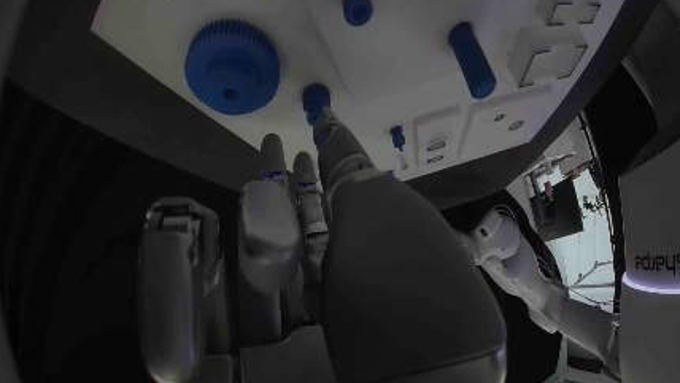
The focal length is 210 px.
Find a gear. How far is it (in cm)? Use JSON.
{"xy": [231, 64], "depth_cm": 10.1}
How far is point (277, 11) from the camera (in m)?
0.098
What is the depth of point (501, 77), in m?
0.161
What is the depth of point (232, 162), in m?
0.229
